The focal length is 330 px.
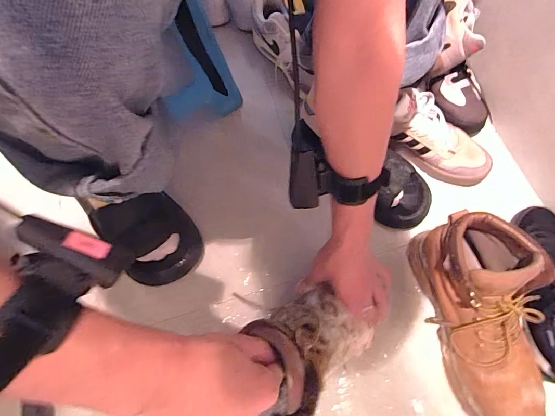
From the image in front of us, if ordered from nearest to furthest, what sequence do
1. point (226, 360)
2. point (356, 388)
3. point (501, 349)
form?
point (226, 360), point (501, 349), point (356, 388)

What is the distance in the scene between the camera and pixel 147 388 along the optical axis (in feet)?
0.774

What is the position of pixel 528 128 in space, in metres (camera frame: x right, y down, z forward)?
(0.433, -0.137, 0.514)

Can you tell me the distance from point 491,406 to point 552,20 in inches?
21.49

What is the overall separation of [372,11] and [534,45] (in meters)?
0.442

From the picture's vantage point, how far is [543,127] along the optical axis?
48.9 centimetres

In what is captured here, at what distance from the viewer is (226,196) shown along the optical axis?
1.988 feet

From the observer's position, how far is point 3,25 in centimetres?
12.9

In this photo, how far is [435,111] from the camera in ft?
1.738

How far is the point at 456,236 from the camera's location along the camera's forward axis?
38.0 cm

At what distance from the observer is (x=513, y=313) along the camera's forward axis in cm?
36.1

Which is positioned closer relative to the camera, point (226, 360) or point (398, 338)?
point (226, 360)

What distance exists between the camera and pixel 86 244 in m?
0.247

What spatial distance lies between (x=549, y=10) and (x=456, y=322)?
47.9 centimetres

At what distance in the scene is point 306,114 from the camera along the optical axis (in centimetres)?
55.4

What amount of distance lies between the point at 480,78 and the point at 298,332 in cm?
57.8

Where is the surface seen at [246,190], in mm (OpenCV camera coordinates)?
(-52, -34, 611)

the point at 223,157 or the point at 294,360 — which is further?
the point at 223,157

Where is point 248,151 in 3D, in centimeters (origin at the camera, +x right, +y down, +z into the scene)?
(-5.2, -11.2, 64.4)

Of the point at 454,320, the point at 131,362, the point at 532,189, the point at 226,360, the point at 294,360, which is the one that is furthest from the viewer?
the point at 532,189

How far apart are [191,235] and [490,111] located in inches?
23.08

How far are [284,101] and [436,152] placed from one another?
12.13 inches
